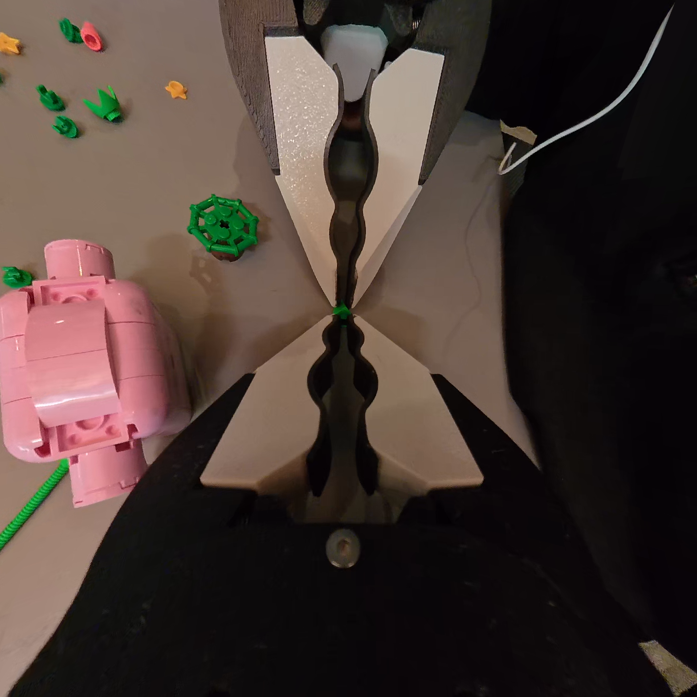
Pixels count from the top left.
Input: Which is nearer to the camera, would you say: the spot at (129, 54) or the spot at (256, 101)? Answer in a sentence.
Output: When the spot at (129, 54) and the spot at (256, 101) are compared by distance to the camera, the closer is the spot at (256, 101).
Input: Is it the spot at (542, 427) or the spot at (118, 175) that's closer to the camera? Answer in a sentence.
Output: Out of the spot at (542, 427) and the spot at (118, 175), closest to the camera is the spot at (118, 175).
Input: Tell me the distance between the spot at (518, 191) and the spot at (267, 210). (in cm) Round it. Answer in a sentence.
Output: The distance from the spot at (518, 191) to the spot at (267, 210) is 19 cm.
